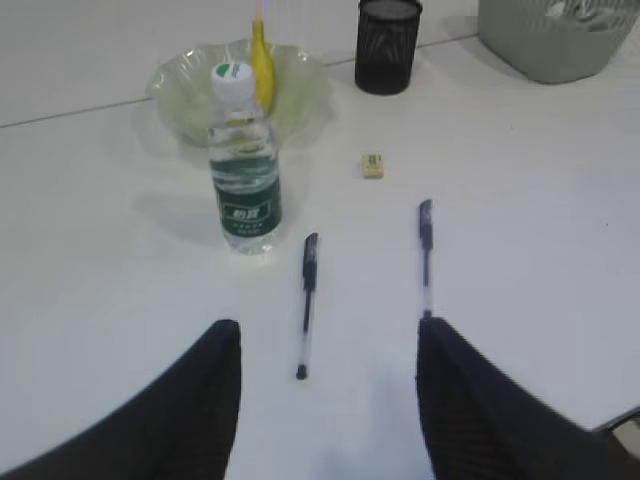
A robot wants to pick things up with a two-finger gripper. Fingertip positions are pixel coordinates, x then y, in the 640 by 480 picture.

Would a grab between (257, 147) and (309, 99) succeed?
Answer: No

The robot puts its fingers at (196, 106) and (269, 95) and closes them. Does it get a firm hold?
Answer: Yes

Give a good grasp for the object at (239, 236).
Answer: [[198, 116], [274, 109]]

